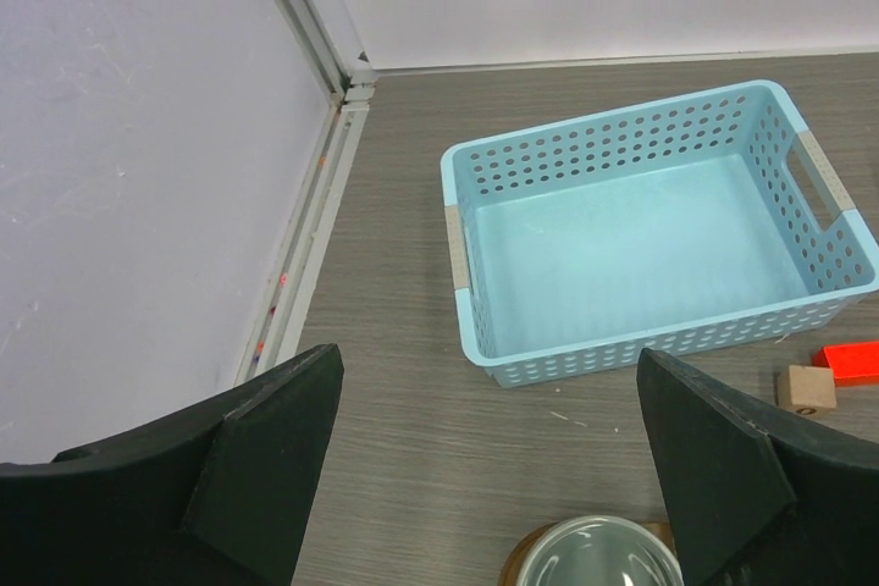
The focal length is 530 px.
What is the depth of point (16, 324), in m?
0.331
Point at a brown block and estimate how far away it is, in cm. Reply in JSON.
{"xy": [803, 383], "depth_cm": 37.8}
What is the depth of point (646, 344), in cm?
38.3
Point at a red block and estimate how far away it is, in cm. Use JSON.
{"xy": [864, 363], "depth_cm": 38.2}
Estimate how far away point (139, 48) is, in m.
0.412
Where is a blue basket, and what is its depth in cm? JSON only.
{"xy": [639, 237], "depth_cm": 48.5}
